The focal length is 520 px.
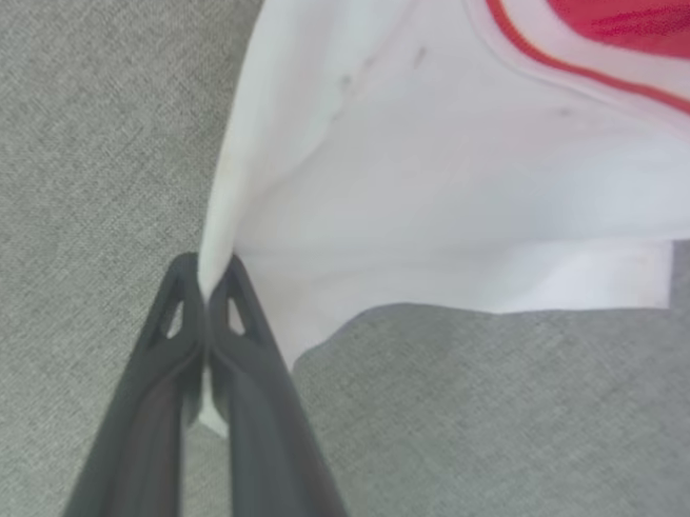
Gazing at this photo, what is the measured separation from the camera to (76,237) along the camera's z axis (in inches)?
5.82

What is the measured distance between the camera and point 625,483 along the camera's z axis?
0.166 m

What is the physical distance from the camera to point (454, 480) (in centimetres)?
16.5

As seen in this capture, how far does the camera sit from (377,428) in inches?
6.30

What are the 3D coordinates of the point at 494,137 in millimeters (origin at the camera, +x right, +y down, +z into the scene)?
(35, -30, 133)

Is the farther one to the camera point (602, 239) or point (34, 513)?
point (34, 513)

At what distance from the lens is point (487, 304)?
152 mm

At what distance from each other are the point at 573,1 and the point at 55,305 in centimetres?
16.9

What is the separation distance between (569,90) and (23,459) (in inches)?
7.97

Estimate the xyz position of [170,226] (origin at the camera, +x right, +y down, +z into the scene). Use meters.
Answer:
(-0.051, -0.009, 0.147)

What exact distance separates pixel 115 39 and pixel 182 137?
0.116ft

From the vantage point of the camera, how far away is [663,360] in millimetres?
157

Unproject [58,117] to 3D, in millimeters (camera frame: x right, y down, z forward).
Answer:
(-86, -43, 141)

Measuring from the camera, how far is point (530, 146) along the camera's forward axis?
13.4 centimetres

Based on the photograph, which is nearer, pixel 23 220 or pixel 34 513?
pixel 23 220

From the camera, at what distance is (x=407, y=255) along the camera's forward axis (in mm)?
147

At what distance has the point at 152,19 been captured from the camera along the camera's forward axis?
135 millimetres

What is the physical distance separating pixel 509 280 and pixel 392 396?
4.6 centimetres

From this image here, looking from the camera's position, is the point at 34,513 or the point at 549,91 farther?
the point at 34,513

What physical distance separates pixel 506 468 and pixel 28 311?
15.5 centimetres

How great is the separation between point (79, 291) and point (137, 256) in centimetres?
2.4
